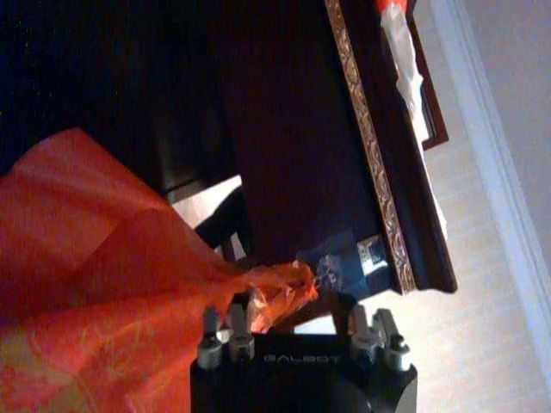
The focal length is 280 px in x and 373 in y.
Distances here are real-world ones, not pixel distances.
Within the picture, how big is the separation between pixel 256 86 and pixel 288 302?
284 millimetres

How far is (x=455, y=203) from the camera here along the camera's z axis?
2386 mm

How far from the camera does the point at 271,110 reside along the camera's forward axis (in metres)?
0.430

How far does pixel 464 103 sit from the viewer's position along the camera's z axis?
7.851 ft

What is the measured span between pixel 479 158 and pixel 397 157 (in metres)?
2.594

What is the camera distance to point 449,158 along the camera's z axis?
2.404 m

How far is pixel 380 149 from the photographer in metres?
0.350

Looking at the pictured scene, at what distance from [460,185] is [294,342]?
2735mm

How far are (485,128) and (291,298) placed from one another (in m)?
2.792

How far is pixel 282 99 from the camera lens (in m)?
0.424

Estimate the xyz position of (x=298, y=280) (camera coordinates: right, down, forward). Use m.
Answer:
(0.016, 0.047, 0.247)

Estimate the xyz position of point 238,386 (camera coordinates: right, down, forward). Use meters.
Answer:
(-0.018, 0.057, 0.119)

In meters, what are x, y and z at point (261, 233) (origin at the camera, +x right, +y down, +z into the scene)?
(-0.019, 0.019, 0.293)

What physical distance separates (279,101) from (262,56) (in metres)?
0.062

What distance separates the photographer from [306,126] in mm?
410

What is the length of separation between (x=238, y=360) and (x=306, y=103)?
1.079 feet

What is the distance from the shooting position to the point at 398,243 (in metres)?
0.318

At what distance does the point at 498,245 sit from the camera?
2.261 m
